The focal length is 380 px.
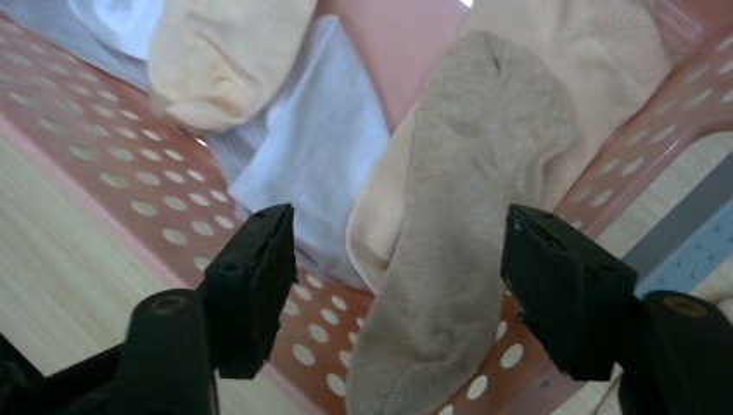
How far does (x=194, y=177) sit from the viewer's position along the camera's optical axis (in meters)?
0.176

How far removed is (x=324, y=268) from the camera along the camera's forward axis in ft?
0.557

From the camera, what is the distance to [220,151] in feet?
0.617

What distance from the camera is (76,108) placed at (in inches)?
6.06

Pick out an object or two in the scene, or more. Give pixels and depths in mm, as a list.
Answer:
- peach sock (215,52): 166 mm
- basket wall (104,130): 153 mm
- pale lavender sock (312,156): 162 mm
- beige sock (467,173): 160 mm

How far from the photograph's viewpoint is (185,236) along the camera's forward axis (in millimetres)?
134

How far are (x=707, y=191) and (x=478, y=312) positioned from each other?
7.5 cm

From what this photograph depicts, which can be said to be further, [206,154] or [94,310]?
[94,310]

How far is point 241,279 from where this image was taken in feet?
0.220

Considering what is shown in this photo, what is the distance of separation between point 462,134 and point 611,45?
0.069 m

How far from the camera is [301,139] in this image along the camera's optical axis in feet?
0.516

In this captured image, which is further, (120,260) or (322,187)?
(120,260)

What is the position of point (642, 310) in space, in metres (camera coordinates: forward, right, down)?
(0.065, 0.048, 0.018)

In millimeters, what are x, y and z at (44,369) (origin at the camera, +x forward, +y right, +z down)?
(229, -197, 99)

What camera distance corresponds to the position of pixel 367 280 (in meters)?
0.171

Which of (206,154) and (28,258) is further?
(28,258)

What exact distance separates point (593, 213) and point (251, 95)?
143mm

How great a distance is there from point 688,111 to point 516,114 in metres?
0.058
